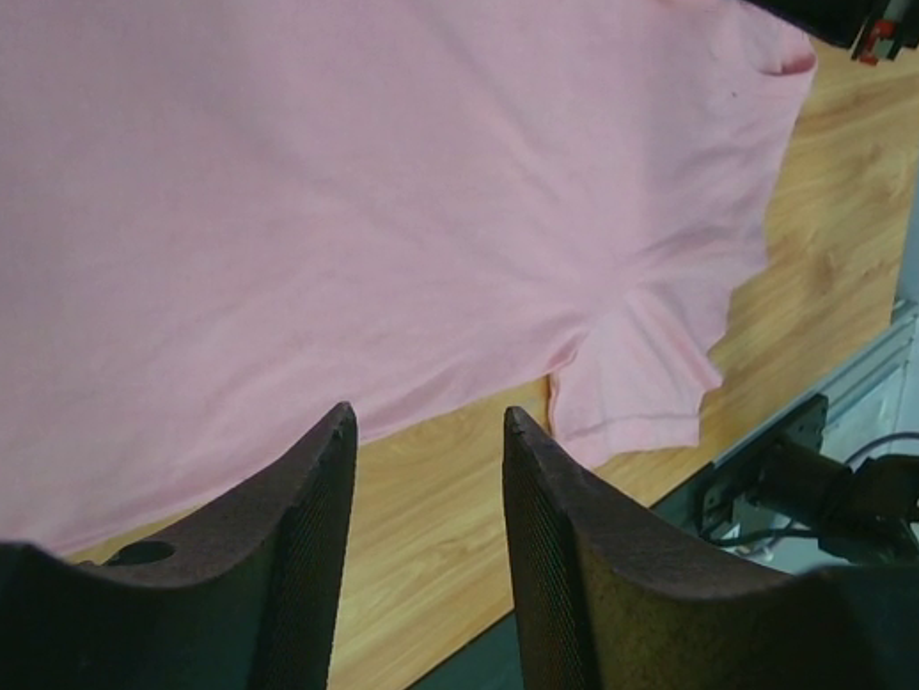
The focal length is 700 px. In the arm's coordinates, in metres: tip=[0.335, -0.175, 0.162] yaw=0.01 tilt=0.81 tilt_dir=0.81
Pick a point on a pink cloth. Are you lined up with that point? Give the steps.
Pink cloth: pixel (407, 160)
Going straight down, the gripper lands at: (197, 284)
Gap right in the image ≈ 0.096 m
Gap up in the image ≈ 0.042 m
Image right, in the arm's axes = (cos(yaw), sin(yaw)) = (cos(0.01), sin(0.01)) = (1.000, 0.010)
Image up, in the arm's axes = (-sin(yaw), cos(yaw)) = (-0.010, 1.000)
Move = gap right * image right + gap up * image up = 0.096 * (1.000, 0.010) + 0.042 * (-0.010, 1.000) = (0.096, 0.043) m
New position = tip + move = (0.335, -0.175) + (0.096, 0.043) = (0.431, -0.132) m
Length of the move = sqrt(0.096^2 + 0.043^2) = 0.105 m
Lined up (within 0.02 m)? 0.105 >= 0.02, so no
